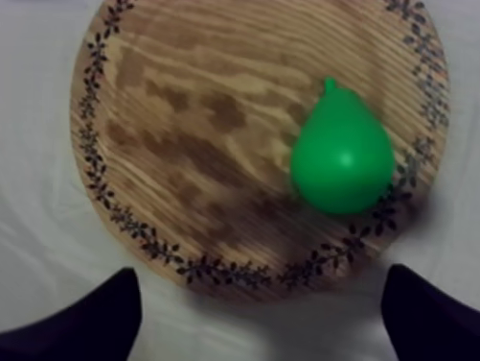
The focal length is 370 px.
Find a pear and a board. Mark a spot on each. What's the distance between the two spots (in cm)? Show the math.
Pear: pixel (342, 158), depth ≈ 22.6 cm
Board: pixel (193, 144), depth ≈ 30.7 cm
Offset across the image ≈ 10.7 cm
Depth offset = 30.7 − 22.6 = 8.1 cm
Total distance = √(offset across the image² + depth offset²) = √(10.7² + 8.1²) = 13.4 cm
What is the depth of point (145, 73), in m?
0.31
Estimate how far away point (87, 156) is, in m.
0.33
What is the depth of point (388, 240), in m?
0.28
